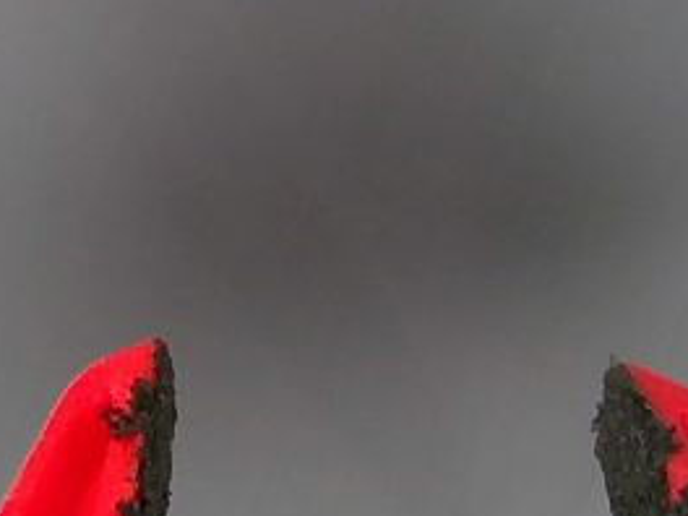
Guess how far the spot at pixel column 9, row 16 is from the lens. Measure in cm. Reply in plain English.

Somewhere near 13.5 centimetres.

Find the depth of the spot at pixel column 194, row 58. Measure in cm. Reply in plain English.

It's 14.2 centimetres away.

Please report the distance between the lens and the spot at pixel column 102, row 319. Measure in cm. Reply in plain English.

I'd say 16.3 centimetres.

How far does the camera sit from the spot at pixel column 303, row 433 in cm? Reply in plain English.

I'd estimate 18.0 centimetres.

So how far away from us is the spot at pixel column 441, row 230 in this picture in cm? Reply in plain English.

It's 16.2 centimetres away.

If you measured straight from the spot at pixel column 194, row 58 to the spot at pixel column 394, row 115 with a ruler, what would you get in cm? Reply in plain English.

Estimated: 3.1 centimetres.

